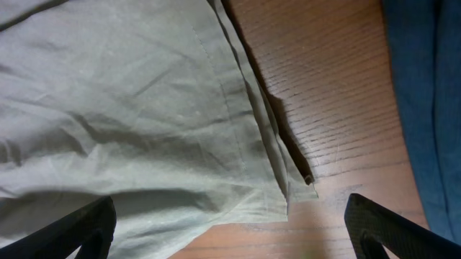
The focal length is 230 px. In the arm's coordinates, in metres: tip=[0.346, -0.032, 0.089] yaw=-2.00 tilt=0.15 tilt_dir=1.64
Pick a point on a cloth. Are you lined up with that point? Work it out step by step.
Cloth: at (138, 124)
Spot straight below the gripper: (246, 110)
Offset right in the picture ≈ -0.095 m
Offset up in the picture ≈ -0.020 m
Picture right, in the arm's axes = (cos(yaw), sin(yaw)) = (cos(-2.00), sin(-2.00)) = (-0.416, -0.909)
Picture up, in the arm's axes = (-sin(yaw), cos(yaw)) = (0.909, -0.416)
Move = offset right × picture right + offset up × picture up = -0.095 × (-0.416, -0.909) + (-0.020) × (0.909, -0.416) = (0.021, 0.095) m
Target = tip + move = (0.346, -0.032) + (0.021, 0.095) = (0.367, 0.063) m
Distance to move = √(0.021² + 0.095²) = 0.097 m
Lined up (within 0.02 m)? 0.097 ≥ 0.02, so no
